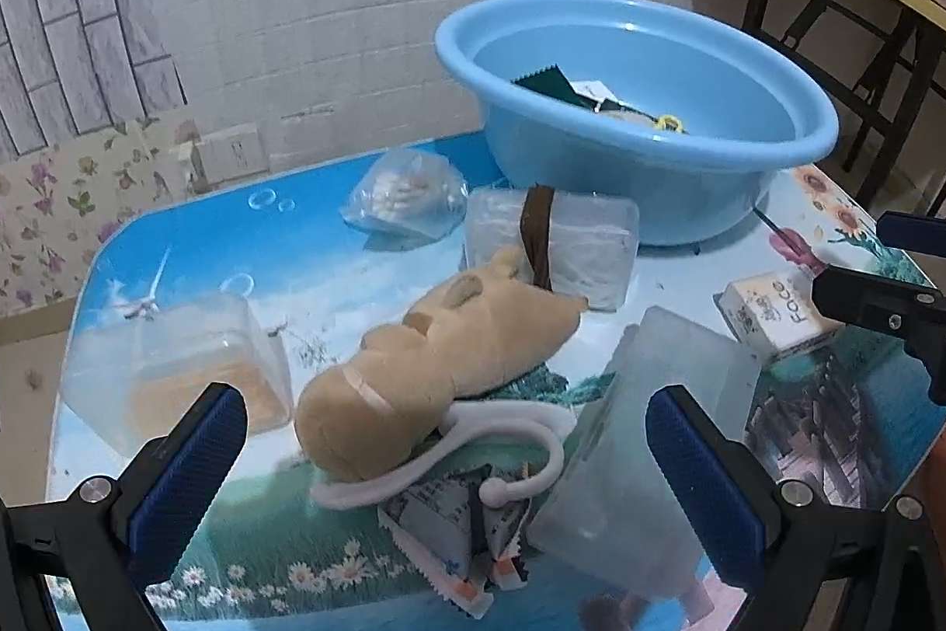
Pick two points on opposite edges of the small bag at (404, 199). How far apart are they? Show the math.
Physical size: about 4.8 cm
Edge pixels: (400, 236), (412, 147)
Size in the image = sqrt((412 - 400)^2 + (236 - 147)^2) = 90 px
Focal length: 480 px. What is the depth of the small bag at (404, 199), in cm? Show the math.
Distance = focal length * physical size / size in the image = 480 * 4.8 / 90 = 25.6 cm
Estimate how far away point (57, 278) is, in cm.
80.3
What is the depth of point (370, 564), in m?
0.150
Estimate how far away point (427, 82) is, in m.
0.789
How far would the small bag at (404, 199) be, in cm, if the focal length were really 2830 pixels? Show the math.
Distance = focal length * physical size / size in the image = 2830 * 4.8 / 90 = 150.9 cm
